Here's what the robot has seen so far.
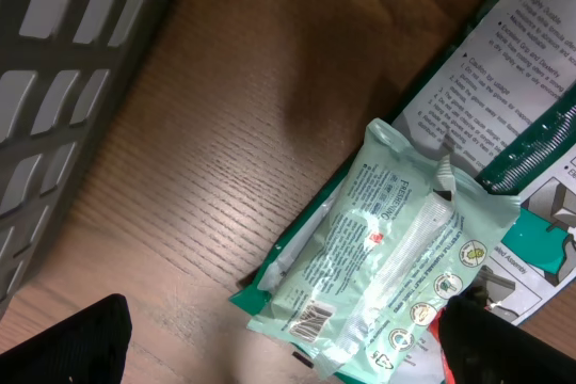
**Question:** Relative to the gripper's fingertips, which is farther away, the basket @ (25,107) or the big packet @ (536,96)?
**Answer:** the big packet

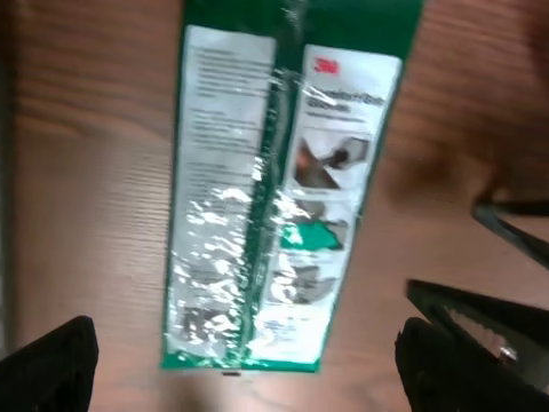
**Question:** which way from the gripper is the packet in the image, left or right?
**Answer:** right

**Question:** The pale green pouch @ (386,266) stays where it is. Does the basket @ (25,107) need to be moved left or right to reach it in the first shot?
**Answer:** right

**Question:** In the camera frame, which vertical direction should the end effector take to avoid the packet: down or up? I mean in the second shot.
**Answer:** down

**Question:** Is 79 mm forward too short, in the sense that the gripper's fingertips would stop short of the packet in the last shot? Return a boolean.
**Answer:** true

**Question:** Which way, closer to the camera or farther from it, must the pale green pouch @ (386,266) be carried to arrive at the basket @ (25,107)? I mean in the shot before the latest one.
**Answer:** closer

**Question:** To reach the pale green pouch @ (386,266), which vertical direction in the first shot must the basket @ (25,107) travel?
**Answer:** down

